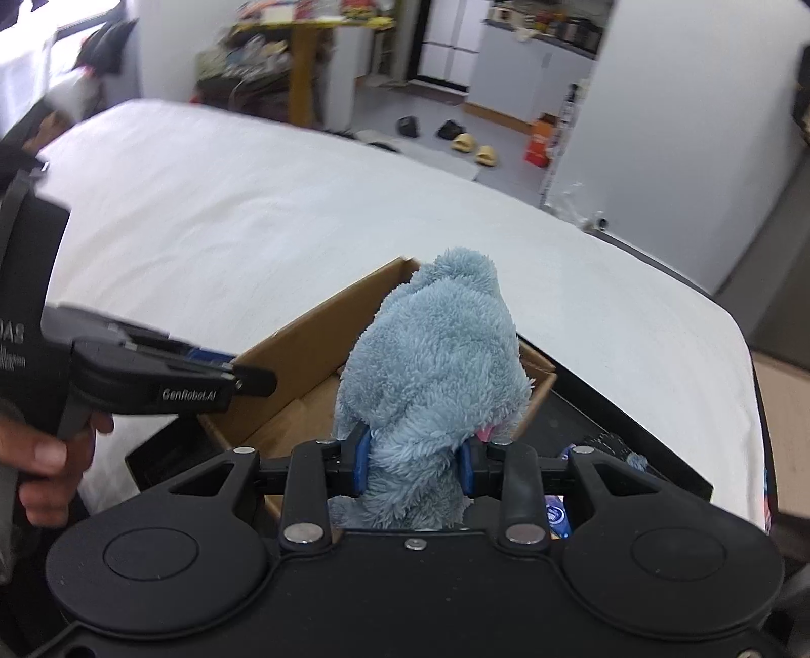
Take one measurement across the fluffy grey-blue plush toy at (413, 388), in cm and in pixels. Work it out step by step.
Physical size ≈ 6.6 cm
Opposite edges: (339, 385), (529, 393)
Size in pixels = √((529 − 339)² + (393 − 385)²) = 190 px
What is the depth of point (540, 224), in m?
0.580
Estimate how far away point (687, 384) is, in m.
0.403
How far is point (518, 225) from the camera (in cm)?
56.2
